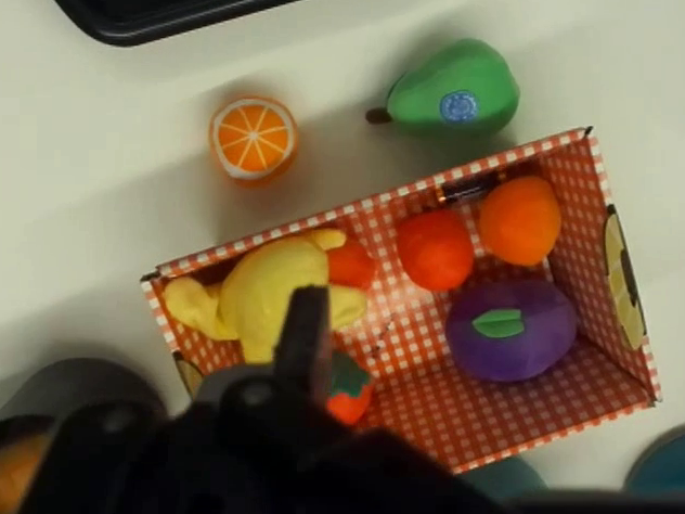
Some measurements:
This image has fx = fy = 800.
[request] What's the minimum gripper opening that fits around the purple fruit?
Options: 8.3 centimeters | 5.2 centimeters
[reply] 8.3 centimeters
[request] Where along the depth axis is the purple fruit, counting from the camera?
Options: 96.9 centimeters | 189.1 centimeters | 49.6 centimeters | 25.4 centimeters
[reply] 49.6 centimeters
